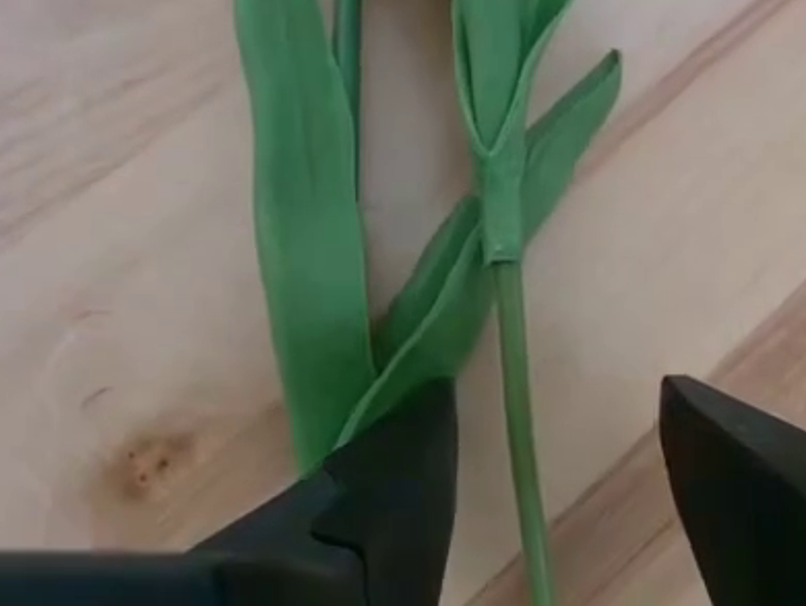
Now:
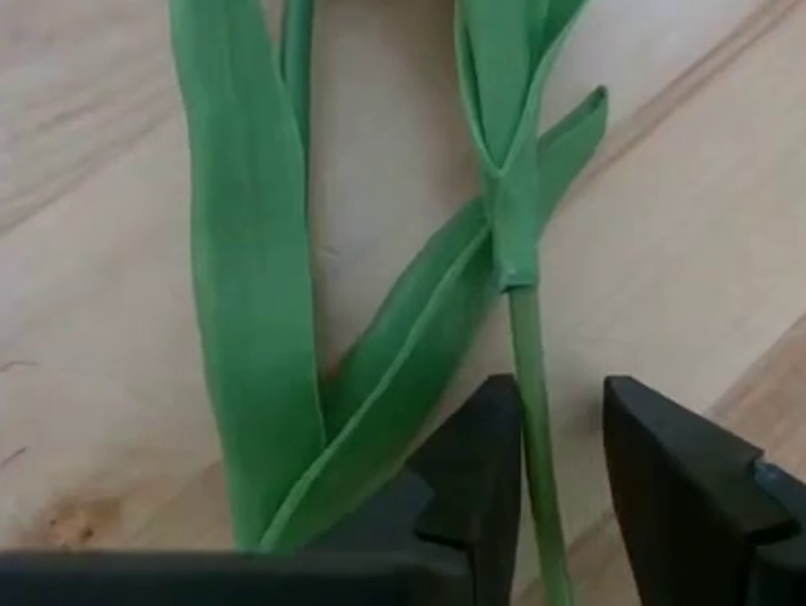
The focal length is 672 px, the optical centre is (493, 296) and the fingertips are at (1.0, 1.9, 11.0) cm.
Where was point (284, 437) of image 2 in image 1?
[340, 378]
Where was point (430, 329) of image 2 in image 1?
[459, 287]
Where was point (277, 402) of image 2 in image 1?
[334, 347]
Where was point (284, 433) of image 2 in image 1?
[340, 374]
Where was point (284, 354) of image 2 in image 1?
[339, 309]
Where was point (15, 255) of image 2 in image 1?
[89, 212]
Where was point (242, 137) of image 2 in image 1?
[302, 105]
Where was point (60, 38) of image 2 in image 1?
[125, 7]
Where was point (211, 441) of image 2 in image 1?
[273, 383]
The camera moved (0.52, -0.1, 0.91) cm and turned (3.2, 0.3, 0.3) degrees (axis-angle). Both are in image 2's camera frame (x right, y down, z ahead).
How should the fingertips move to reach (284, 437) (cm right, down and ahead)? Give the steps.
In image 1: (340, 378)
Lens distortion: small
Without the rotation = (340, 378) rotated by (-3.2, -0.3, -0.3) degrees = (336, 417)
Disparity in x = 336 - 284 = 52 px
Pixels from centre = 336 - 493 = -157 px
Depth = (focal length * move right - pixels from centre * move ahead) / disparity = (672 * 0.52 - (-157) * 0.91) / 52 = (349.44 - (-142.87)) / 52 = 492.31 / 52 = 9.5 cm
Right of the camera = (x - centre x) * depth / focal length = (284 - 493) * 9.5 / 672 = -3.0 cm
Down from the camera = (y - centre y) * depth / focal length = (437 - 296) * 9.5 / 672 = 2.0 cm
From the fingertips = (right, down, depth) - fingertips = (-3.0, 2.0, 9.5) - (1.0, 1.9, 11.0) = (-4.0, 0.1, -1.5) cm
Is that point where the fingertips would close? maybe
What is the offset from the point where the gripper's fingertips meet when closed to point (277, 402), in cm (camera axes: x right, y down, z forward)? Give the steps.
In image 1: (334, 347)
Lens distortion: small
Without the rotation = (334, 347) rotated by (-3.2, -0.3, -0.3) degrees = (330, 386)
Disparity in x = 330 - 277 = 53 px
Pixels from centre = 330 - 493 = -163 px
Depth = (focal length * move right - pixels from centre * move ahead) / disparity = (672 * 0.52 - (-163) * 0.91) / 53 = (349.44 - (-148.33)) / 53 = 497.77 / 53 = 9.4 cm
Right of the camera = (x - centre x) * depth / focal length = (277 - 493) * 9.4 / 672 = -3.0 cm
Down from the camera = (y - centre y) * depth / focal length = (402 - 296) * 9.4 / 672 = 1.5 cm
From the fingertips = (right, down, depth) - fingertips = (-3.0, 1.5, 9.4) - (1.0, 1.9, 11.0) = (-4.0, -0.4, -1.6) cm
Is that point where the fingertips would close? maybe
